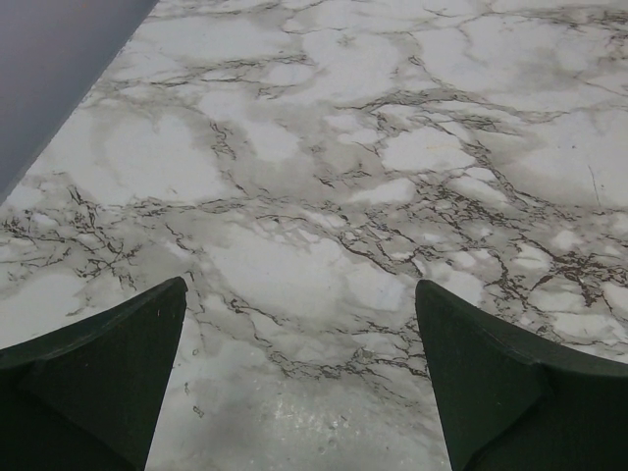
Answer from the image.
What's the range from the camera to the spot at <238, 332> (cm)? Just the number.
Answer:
19.8
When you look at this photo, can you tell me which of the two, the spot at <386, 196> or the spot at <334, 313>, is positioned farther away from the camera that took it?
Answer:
spot at <386, 196>
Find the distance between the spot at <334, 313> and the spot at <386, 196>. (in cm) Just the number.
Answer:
8.1
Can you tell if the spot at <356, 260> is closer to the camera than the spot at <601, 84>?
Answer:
Yes.
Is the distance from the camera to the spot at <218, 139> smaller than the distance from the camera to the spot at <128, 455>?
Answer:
No.
